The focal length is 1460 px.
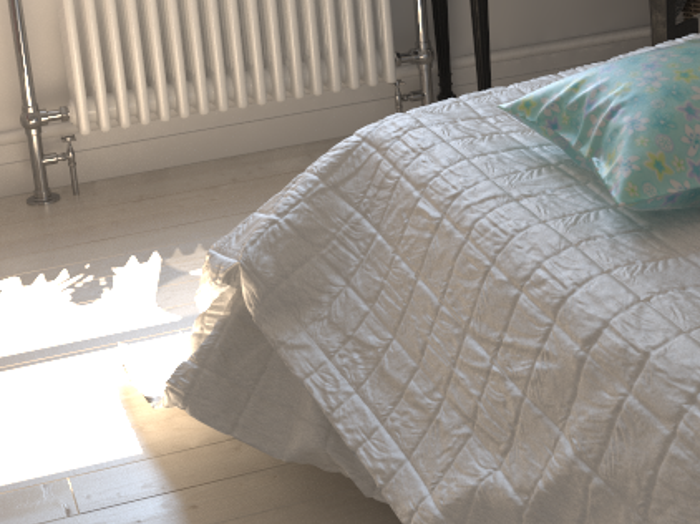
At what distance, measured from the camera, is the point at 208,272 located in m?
2.25

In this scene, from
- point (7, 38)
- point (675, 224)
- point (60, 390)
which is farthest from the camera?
point (7, 38)

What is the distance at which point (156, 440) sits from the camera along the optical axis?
7.57 feet

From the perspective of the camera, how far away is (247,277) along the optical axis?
2.00m

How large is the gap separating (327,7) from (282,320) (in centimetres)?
164

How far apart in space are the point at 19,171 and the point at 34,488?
4.78 feet

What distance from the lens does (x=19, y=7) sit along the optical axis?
129 inches

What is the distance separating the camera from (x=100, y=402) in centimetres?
245

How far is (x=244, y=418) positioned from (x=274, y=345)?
16 centimetres

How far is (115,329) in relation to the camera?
2719mm

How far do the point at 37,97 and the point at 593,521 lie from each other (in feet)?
7.91

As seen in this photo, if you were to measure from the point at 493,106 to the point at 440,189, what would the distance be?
28 cm

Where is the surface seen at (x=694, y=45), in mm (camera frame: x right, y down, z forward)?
(410, -257, 1732)

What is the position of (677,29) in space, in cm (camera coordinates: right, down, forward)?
(72, -51, 319)

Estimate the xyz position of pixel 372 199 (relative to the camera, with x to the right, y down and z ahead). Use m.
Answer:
(0.03, -0.08, 1.97)

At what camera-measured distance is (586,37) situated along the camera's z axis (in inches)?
153

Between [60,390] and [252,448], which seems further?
[60,390]

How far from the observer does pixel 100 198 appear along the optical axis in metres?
3.45

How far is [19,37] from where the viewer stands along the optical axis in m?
3.31

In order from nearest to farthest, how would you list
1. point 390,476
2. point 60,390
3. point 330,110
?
point 390,476 < point 60,390 < point 330,110

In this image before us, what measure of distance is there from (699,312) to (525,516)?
0.26 metres

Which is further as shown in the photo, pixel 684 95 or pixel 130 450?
pixel 130 450

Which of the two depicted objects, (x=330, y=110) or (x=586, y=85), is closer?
(x=586, y=85)
